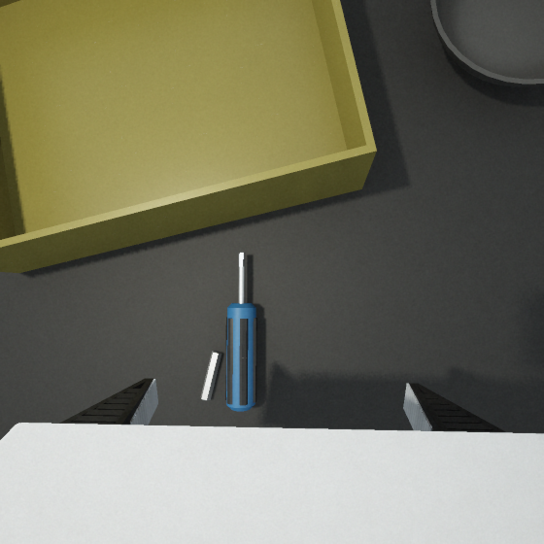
The depth of the bin @ (169, 119) is 11.0 inches.
Going straight from the bin @ (169, 119) to the screwdriver @ (241, 349) covers 7.2 inches.
The distance between the lens and the screwdriver @ (241, 349) is 9.6 inches.
Pixel (311, 248) lies at roughly 10.3 inches from the camera.
